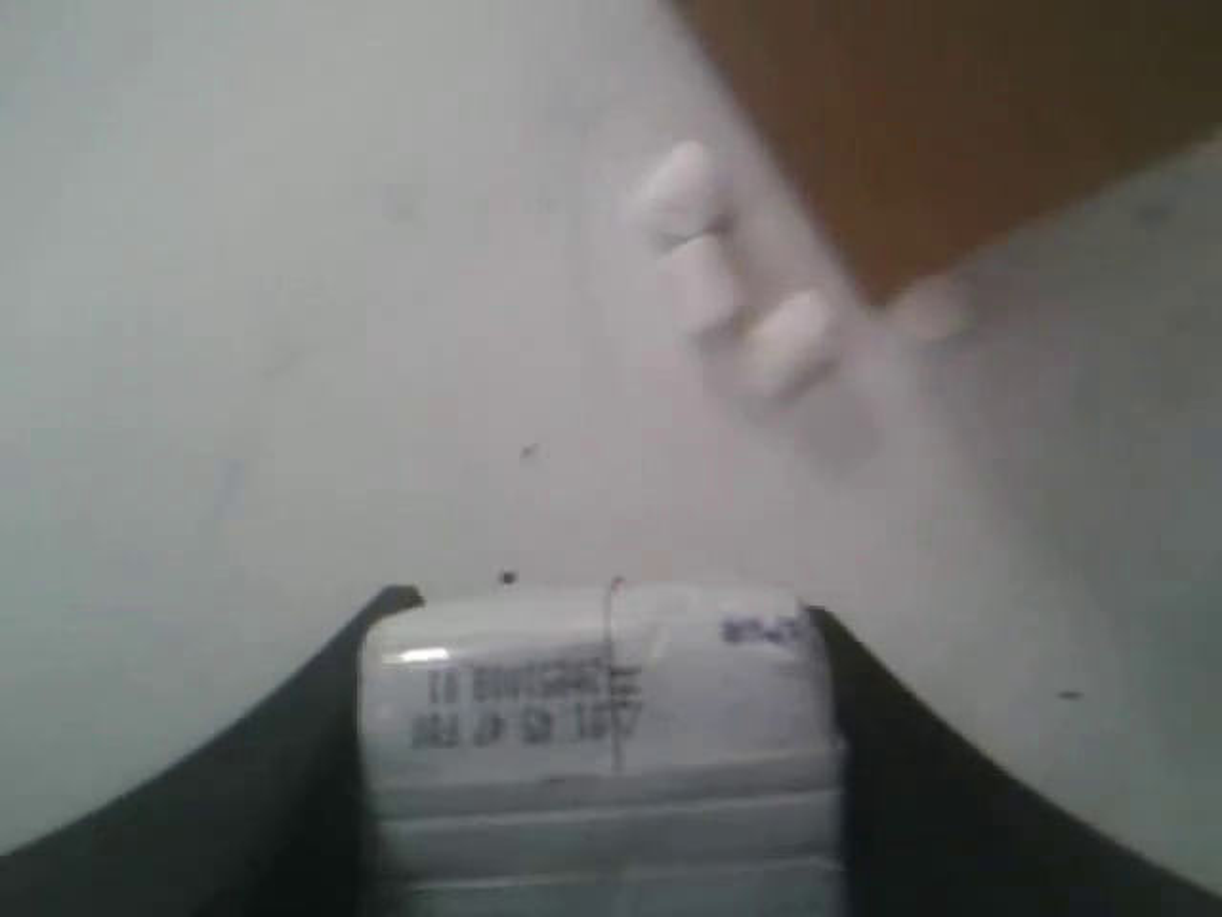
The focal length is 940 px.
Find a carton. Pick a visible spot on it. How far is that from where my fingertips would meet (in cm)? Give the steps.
Where the fingertips would meet: pixel (604, 670), depth ≈ 12.0 cm
Carton: pixel (602, 717), depth ≈ 7.9 cm
Forward = object depth − fingertip depth = 7.9 − 12.0 = -4.1 cm
Right of the fingertips ≈ 0.0 cm
Down from the fingertips ≈ -0.7 cm
Distance = √(forward² + right² + down²) = √((-4.1)² + 0.0² + (-0.7)²) = 4.2 cm
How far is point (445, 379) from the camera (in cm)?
32.8
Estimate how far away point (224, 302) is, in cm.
32.6
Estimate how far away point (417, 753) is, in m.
0.078
